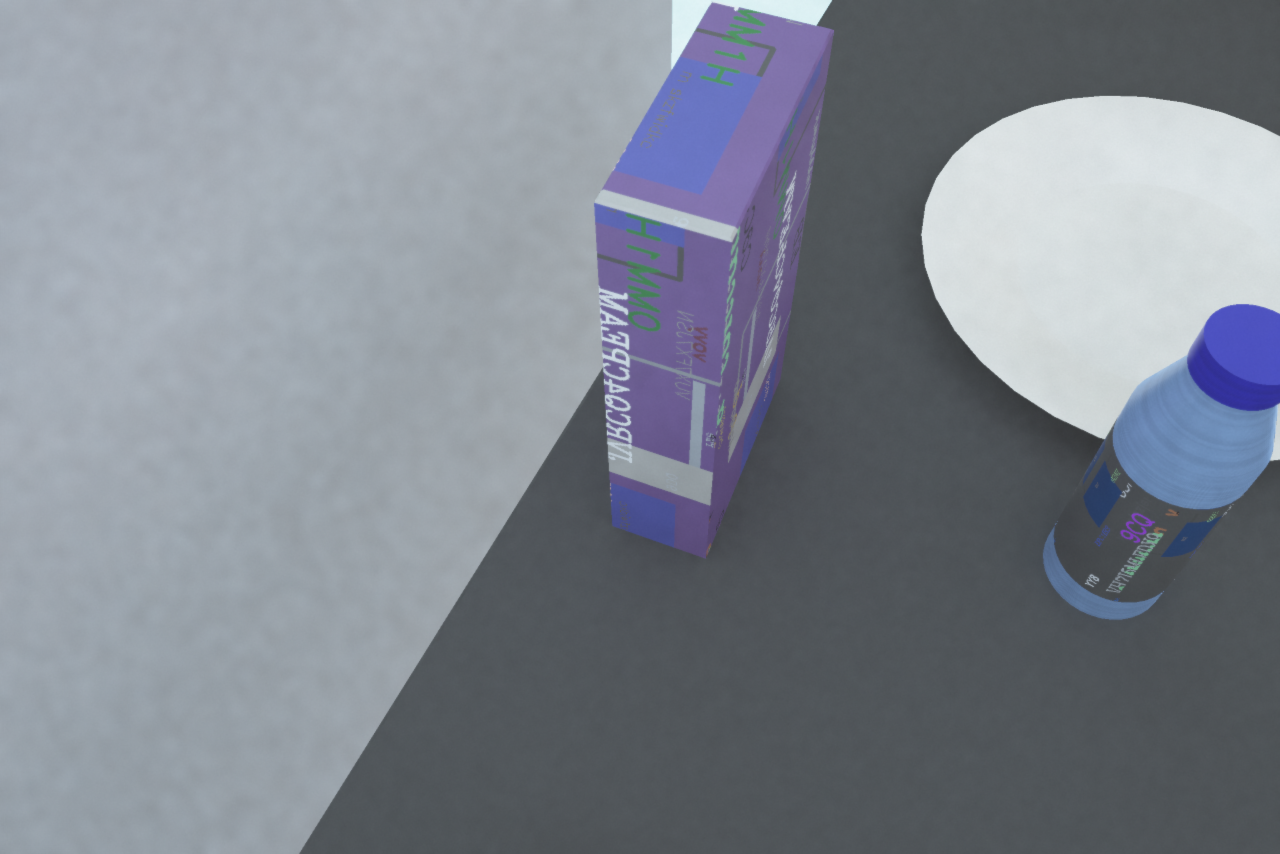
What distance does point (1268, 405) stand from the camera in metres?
0.34

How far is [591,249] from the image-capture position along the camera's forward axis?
1.12 metres

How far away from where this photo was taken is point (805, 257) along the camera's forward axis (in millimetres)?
550

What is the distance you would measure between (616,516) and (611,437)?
0.06 meters

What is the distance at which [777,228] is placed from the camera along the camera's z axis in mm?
375

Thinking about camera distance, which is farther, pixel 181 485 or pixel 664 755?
pixel 181 485

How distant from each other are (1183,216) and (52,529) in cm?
56.5

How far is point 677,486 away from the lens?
425 millimetres

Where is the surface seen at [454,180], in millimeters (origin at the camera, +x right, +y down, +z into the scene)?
(-129, -172, 817)

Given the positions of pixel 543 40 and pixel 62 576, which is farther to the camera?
pixel 543 40

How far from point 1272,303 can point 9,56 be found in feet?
1.77

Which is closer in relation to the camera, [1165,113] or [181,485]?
[1165,113]

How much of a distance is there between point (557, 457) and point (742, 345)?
13.3 centimetres

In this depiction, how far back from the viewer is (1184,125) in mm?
576

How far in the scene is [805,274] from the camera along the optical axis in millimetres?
544

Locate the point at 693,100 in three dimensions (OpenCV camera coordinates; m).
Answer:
(0.016, -0.095, 0.341)

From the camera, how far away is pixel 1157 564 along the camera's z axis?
1.339 ft
